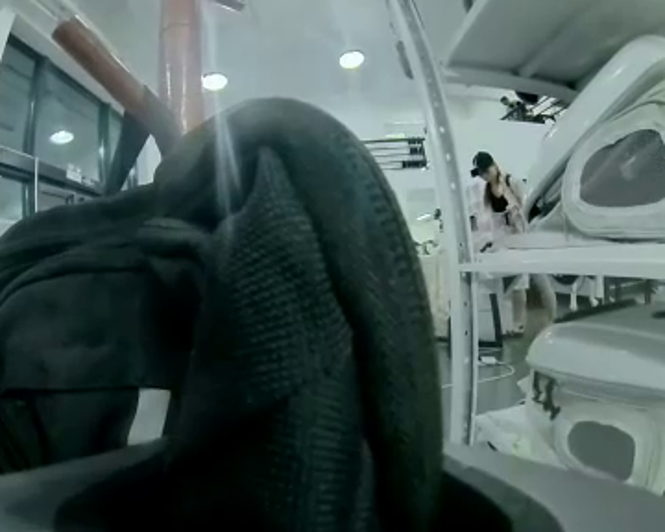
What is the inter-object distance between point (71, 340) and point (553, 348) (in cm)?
66.1

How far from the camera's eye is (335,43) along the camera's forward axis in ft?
13.28

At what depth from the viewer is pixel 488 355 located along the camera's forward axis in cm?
178.1

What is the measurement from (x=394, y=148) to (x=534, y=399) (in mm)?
6292

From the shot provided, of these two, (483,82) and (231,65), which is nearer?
(483,82)

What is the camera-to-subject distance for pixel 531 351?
20.58 inches

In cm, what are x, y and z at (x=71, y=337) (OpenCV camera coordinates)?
(-14.4, 3.6, 11.3)

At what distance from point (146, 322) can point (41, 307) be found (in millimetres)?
69

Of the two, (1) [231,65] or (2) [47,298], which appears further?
(1) [231,65]

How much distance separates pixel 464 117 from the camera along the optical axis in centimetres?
474.6

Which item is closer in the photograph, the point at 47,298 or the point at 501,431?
the point at 47,298

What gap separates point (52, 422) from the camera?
0.320 feet

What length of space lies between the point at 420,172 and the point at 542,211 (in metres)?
5.97

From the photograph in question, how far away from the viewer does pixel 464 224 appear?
0.52 m

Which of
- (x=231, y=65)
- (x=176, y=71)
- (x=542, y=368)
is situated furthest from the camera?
(x=231, y=65)

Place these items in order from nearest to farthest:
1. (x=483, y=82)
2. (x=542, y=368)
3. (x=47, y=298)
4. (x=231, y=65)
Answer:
(x=47, y=298)
(x=542, y=368)
(x=483, y=82)
(x=231, y=65)

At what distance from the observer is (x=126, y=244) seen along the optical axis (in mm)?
133

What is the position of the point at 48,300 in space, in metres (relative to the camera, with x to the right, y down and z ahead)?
(-0.161, 0.014, 0.112)

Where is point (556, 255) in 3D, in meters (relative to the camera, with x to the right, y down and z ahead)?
(0.284, -0.020, 0.312)

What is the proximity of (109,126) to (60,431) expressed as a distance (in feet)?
20.11

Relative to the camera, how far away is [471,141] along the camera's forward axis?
4633 mm

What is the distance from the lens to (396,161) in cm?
602.7

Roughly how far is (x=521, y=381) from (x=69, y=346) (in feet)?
2.69
